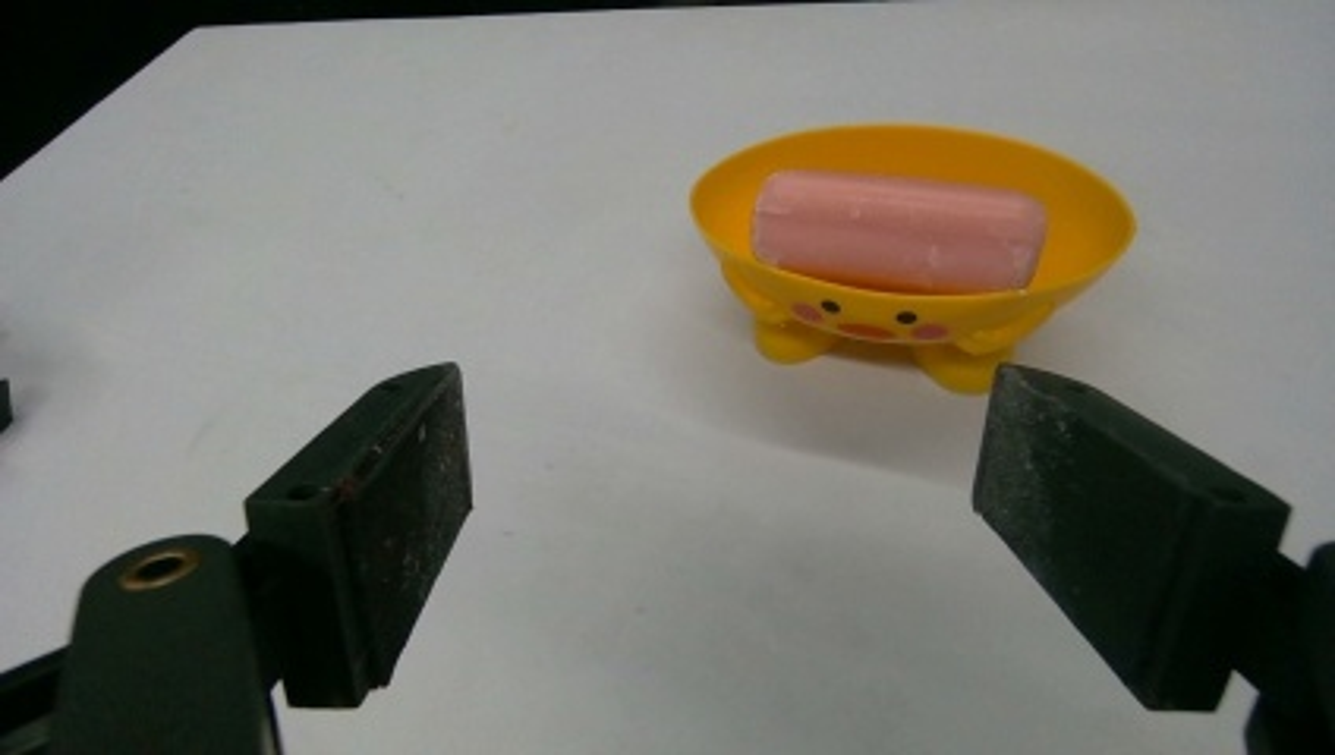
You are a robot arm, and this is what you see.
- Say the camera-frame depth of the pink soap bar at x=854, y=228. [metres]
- 0.186 m
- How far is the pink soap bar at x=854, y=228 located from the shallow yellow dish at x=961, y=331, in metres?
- 0.043 m
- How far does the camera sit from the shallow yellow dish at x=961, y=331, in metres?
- 0.193 m
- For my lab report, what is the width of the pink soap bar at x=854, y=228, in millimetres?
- 29 mm
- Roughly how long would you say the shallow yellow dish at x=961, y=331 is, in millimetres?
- 115 mm
